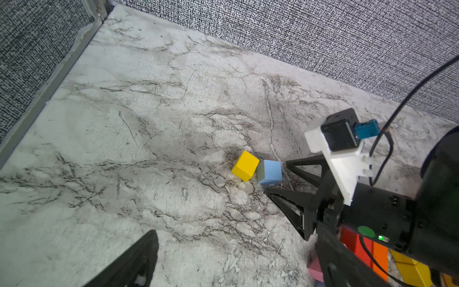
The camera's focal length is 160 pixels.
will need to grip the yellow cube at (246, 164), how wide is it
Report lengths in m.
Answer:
Around 0.029 m.
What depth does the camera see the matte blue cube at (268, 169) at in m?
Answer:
Around 0.243 m.
